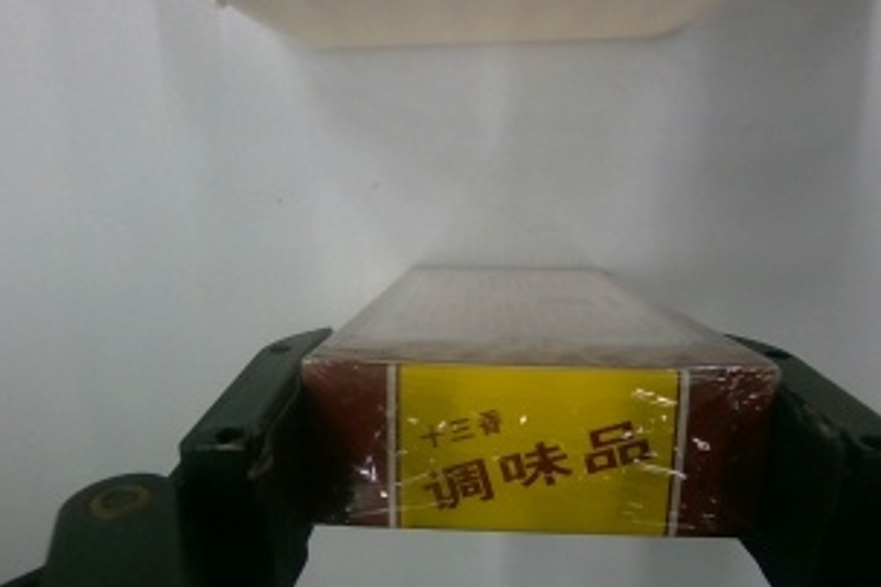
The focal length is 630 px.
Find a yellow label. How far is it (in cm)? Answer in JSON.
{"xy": [536, 446], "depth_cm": 7.7}
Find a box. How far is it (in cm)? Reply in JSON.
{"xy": [530, 405], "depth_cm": 7.6}
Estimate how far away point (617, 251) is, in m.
0.195
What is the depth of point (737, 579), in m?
0.216
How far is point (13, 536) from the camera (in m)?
0.222
